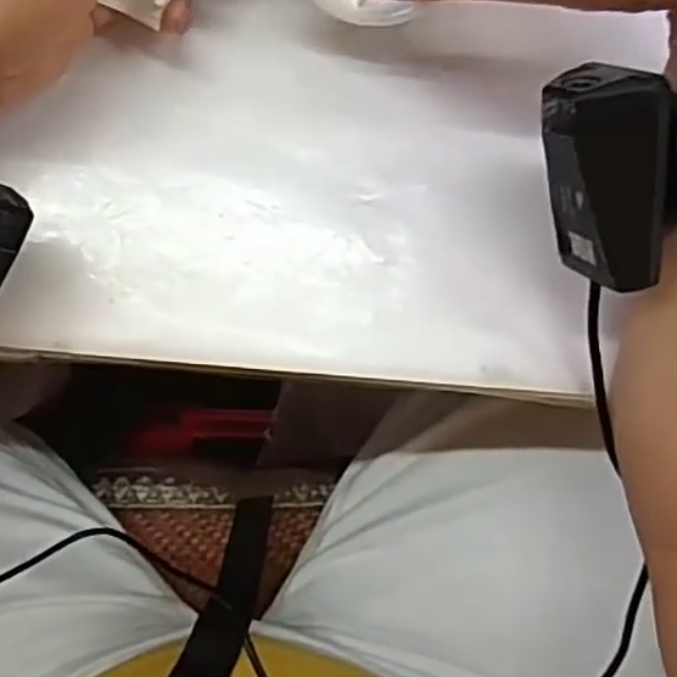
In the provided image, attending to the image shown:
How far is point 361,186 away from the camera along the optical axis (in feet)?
1.038

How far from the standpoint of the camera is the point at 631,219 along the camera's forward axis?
0.257m

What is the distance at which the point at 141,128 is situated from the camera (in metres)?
0.303

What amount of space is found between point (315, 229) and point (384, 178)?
0.035m

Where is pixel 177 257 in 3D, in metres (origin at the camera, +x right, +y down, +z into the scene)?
(-0.065, -0.034, 0.305)

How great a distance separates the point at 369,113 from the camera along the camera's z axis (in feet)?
1.042

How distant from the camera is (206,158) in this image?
0.307 meters

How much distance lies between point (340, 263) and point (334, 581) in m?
0.235

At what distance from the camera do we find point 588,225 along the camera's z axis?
0.851 feet

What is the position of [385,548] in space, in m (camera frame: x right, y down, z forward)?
(0.022, 0.114, 0.467)

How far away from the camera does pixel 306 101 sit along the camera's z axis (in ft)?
1.031

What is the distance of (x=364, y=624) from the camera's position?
0.458 m

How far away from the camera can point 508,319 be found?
1.053 feet

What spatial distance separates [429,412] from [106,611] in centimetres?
22.7

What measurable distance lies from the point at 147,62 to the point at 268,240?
8.8 centimetres

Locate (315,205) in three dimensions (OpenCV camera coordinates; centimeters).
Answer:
(-1.1, -5.5, 31.3)
